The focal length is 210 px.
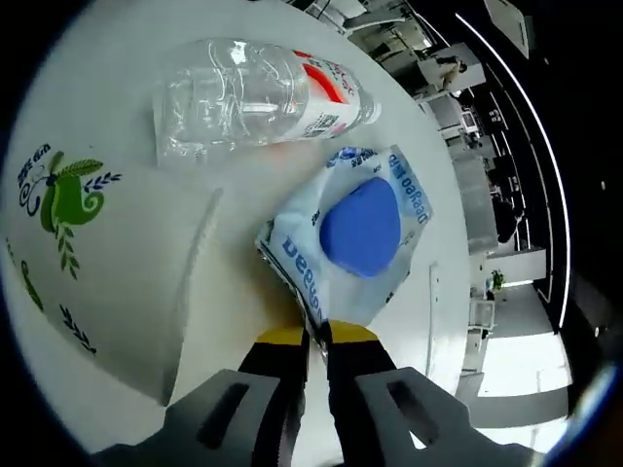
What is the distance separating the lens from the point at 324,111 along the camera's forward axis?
3.85 inches

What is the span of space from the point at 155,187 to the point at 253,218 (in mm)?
58

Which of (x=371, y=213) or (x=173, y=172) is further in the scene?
(x=371, y=213)

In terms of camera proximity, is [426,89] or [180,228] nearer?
[180,228]

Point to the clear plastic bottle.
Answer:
(255, 97)

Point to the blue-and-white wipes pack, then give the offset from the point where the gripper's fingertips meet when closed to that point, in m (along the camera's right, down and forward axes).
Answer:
(352,236), offset (0.028, -0.046, 0.024)

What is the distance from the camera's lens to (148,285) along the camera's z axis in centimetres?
6.8

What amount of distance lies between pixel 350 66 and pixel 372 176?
21.2 centimetres

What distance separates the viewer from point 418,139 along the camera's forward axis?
1.234 ft

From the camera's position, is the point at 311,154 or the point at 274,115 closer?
the point at 274,115

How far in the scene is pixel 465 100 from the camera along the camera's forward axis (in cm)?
156.1

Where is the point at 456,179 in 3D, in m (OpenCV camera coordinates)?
(0.570, -0.212, 0.689)

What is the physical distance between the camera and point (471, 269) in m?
2.257

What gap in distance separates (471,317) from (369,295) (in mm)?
3214

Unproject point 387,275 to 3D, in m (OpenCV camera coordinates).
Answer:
(0.064, 0.040, 0.175)

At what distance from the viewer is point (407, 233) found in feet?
0.672

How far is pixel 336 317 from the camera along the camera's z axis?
13.8 centimetres

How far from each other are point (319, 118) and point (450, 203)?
1.767 ft

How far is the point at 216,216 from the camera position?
0.098 meters
